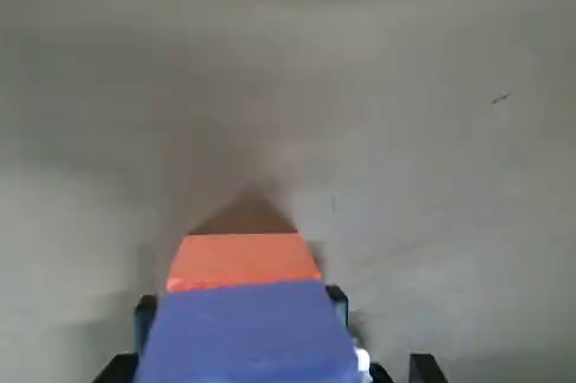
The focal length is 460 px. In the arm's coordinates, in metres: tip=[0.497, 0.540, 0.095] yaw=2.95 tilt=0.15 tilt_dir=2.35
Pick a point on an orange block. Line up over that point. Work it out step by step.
Orange block: at (242, 262)
Going straight down, the gripper lands at: (278, 357)
Error right in the picture ≈ -0.012 m
Error up in the picture ≈ 0.022 m
Picture right, in the arm's axes = (cos(yaw), sin(yaw)) = (cos(2.95), sin(2.95)) = (-0.982, 0.190)
Picture up, in the arm's axes = (-sin(yaw), cos(yaw)) = (-0.190, -0.982)
Move = error right × picture right + error up × picture up = -0.012 × (-0.982, 0.190) + 0.022 × (-0.190, -0.982) = (0.008, -0.024) m
New position = tip + move = (0.497, 0.540) + (0.008, -0.024) = (0.505, 0.516) m
Distance to move = √(0.008² + (-0.024)²) = 0.025 m
Lined up to begin with (within 0.02 m)? 0.025 ≥ 0.02, so no
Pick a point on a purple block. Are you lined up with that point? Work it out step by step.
Purple block: at (245, 371)
Going straight down, the gripper lands at: (278, 357)
Error right in the picture ≈ -0.011 m
Error up in the picture ≈ 0.019 m (measured parallel to the ground, though from here the point appears below the landing spot)
Picture right, in the arm's axes = (cos(yaw), sin(yaw)) = (cos(2.95), sin(2.95)) = (-0.982, 0.190)
Picture up, in the arm's axes = (-sin(yaw), cos(yaw)) = (-0.190, -0.982)
Move = error right × picture right + error up × picture up = -0.011 × (-0.982, 0.190) + 0.019 × (-0.190, -0.982) = (0.007, -0.021) m
New position = tip + move = (0.497, 0.540) + (0.007, -0.021) = (0.504, 0.519) m
Distance to move = √(0.007² + (-0.021)²) = 0.022 m
Lined up (within 0.02 m)? 0.022 ≥ 0.02, so no
